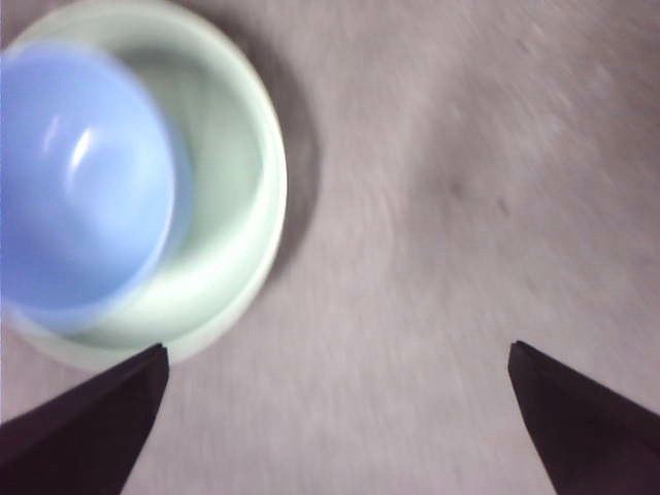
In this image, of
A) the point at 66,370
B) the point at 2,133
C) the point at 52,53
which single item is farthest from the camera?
the point at 66,370

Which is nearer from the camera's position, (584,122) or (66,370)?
(584,122)

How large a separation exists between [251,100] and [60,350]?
0.197 metres

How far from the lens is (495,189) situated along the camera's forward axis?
241 mm

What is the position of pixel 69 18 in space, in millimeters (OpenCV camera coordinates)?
(-165, -140, 285)

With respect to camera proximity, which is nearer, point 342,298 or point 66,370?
point 342,298

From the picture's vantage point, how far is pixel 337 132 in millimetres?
253

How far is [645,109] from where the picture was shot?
0.744 ft

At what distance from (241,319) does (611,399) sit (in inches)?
8.22

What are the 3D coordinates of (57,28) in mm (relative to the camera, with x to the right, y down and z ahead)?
(-173, -135, 287)

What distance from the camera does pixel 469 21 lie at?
0.786ft

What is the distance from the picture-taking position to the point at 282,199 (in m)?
0.252

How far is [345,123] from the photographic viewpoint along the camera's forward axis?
252 millimetres

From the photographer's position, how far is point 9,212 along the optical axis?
0.856 ft

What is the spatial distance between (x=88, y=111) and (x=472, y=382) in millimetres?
255

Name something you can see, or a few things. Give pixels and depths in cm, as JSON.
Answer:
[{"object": "bowl", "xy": [77, 175], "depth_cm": 27.1}, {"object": "plate", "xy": [231, 205], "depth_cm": 26.0}]

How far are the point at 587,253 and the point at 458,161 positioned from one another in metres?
0.079

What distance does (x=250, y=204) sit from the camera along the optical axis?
25.8 cm
